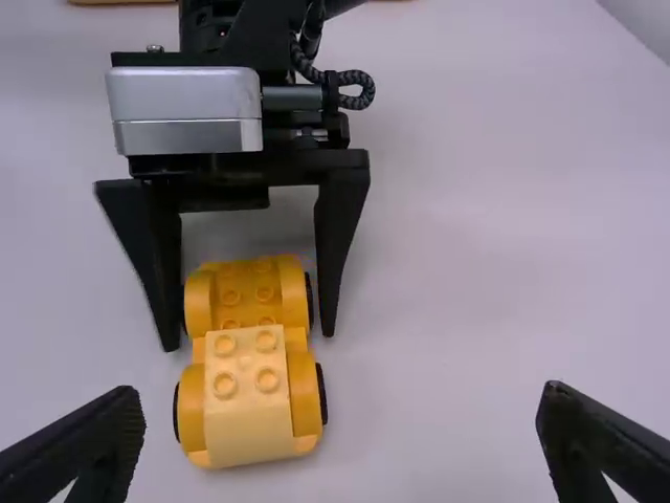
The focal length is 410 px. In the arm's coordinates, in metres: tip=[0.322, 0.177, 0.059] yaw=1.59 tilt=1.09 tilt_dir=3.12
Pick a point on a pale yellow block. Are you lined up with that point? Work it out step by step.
Pale yellow block: at (247, 402)
Going straight down, the gripper lands at: (323, 476)
Offset right in the picture ~ -0.031 m
Offset up in the picture ~ 0.020 m
Picture right, in the arm's axes = (cos(yaw), sin(yaw)) = (cos(1.59), sin(1.59)) = (-0.019, 1.000)
Picture up, in the arm's axes = (-sin(yaw), cos(yaw)) = (-1.000, -0.019)
Move = offset right * picture right + offset up * picture up = -0.031 * (-0.019, 1.000) + 0.020 * (-1.000, -0.019) = (-0.019, -0.031) m
Target = tip + move = (0.322, 0.177) + (-0.019, -0.031) = (0.303, 0.146) m
Distance to move = sqrt((-0.019)**2 + (-0.031)**2) = 0.036 m
Lined up (within 0.02 m)? 0.036 >= 0.02, so no
